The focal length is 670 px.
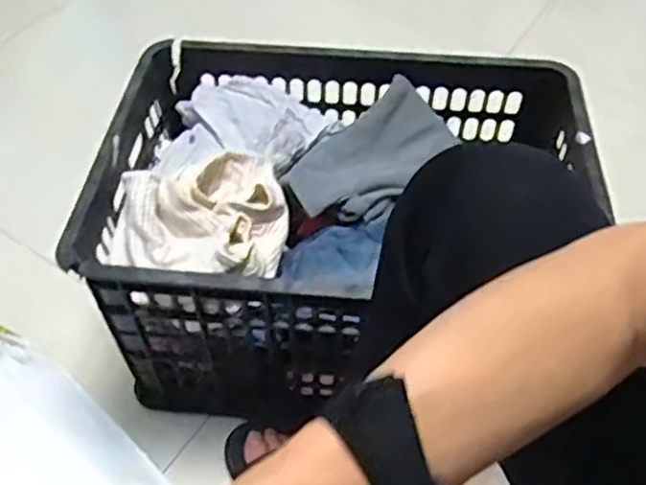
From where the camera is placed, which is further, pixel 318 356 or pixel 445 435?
pixel 318 356

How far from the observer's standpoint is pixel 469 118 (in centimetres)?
82.2

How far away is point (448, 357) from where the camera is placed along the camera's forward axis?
0.278 meters

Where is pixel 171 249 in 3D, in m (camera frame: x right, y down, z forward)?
(-0.142, 0.007, 0.629)

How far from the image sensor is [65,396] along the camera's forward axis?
74.7cm

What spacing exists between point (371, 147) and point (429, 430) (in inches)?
20.37

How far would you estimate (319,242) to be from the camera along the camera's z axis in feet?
2.311

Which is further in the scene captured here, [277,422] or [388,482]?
[277,422]

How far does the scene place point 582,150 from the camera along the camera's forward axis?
2.226ft

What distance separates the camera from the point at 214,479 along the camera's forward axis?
72.6 cm

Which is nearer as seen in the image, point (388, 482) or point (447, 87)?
point (388, 482)

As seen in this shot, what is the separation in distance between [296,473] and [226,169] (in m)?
0.469

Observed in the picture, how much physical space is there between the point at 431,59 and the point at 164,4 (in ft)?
6.380

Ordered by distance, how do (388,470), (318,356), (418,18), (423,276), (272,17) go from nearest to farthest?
(388,470), (423,276), (318,356), (418,18), (272,17)

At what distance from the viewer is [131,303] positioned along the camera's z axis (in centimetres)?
62.0

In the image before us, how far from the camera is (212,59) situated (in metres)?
0.794

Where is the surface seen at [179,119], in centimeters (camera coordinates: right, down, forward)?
(-17.4, -14.9, 81.6)

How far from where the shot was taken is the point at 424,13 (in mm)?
2152

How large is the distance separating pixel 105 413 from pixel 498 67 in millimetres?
584

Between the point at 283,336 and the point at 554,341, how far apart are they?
1.285 ft

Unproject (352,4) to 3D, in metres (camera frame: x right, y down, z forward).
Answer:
(0.097, -0.792, 2.237)

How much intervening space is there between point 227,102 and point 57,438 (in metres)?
0.416

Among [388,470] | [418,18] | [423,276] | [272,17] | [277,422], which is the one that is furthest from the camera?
[272,17]
